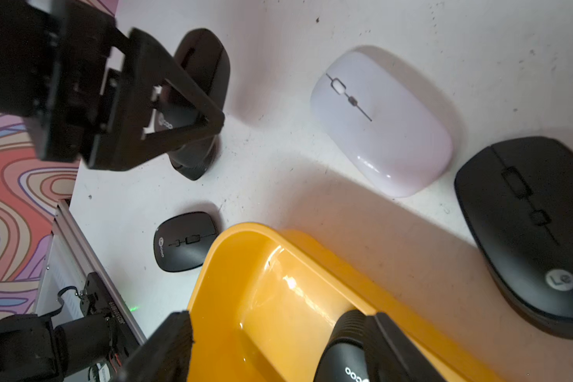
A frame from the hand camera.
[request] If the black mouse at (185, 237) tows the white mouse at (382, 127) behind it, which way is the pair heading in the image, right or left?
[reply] Left
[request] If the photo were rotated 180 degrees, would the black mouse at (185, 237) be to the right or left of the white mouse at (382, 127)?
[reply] Right
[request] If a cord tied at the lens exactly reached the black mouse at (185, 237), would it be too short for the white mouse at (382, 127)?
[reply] No
